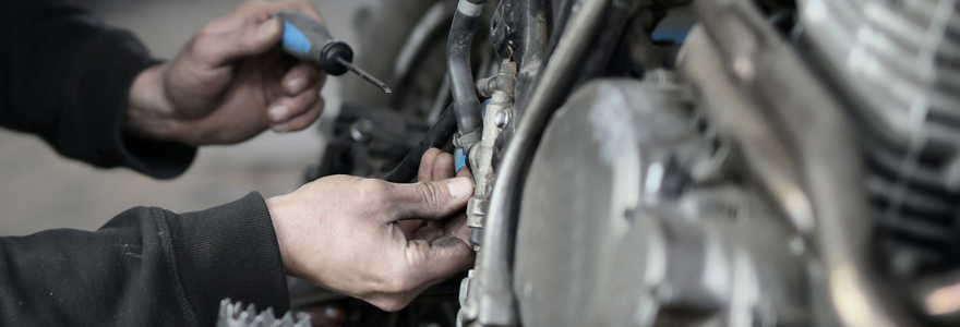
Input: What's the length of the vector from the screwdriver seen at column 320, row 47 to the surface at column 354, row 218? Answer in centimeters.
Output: 24 cm.
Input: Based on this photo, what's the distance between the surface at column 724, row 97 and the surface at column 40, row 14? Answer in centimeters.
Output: 92 cm.
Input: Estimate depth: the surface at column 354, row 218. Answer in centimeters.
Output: 64 cm.
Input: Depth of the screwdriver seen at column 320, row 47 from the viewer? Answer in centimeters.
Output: 84 cm.
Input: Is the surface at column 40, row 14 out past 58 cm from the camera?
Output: Yes.
